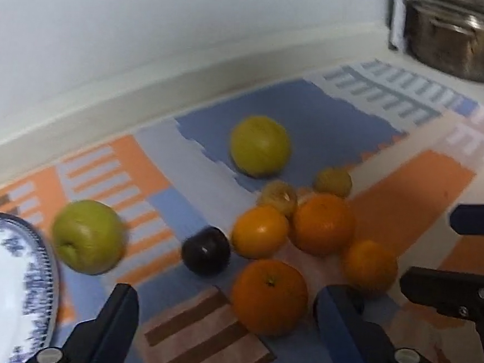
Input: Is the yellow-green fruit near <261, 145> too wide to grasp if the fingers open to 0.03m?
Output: yes
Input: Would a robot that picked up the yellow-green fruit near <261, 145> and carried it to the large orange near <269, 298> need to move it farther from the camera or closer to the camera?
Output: closer
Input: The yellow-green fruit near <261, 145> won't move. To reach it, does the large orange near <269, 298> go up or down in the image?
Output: up
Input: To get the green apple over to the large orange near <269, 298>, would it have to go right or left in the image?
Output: right
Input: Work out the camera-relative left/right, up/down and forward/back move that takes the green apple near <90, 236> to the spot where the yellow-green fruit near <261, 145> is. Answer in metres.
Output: right: 0.109m, then up: 0.064m, then forward: 0.063m
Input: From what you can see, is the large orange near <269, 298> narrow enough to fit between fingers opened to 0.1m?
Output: yes
